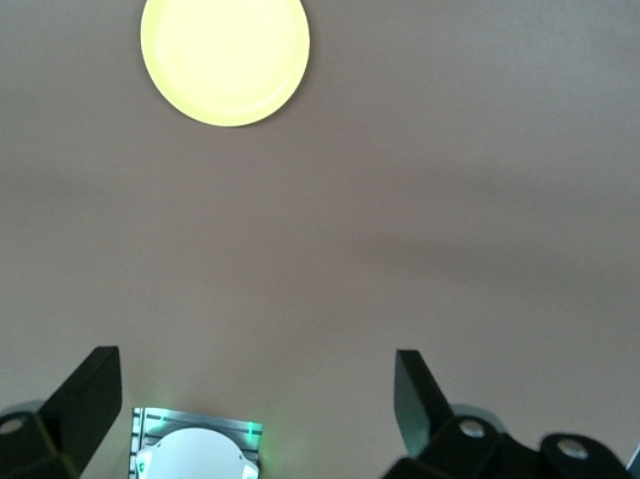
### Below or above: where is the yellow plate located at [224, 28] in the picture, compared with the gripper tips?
The yellow plate located at [224, 28] appears above the gripper tips in the picture.

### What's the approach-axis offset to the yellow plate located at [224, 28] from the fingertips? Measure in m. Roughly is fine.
The yellow plate located at [224, 28]: 0.38 m.

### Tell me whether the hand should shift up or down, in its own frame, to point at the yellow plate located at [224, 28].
It's up.

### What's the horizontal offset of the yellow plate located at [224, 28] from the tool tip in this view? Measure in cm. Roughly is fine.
It comes to 6 cm left.

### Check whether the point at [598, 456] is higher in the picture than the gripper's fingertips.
No.

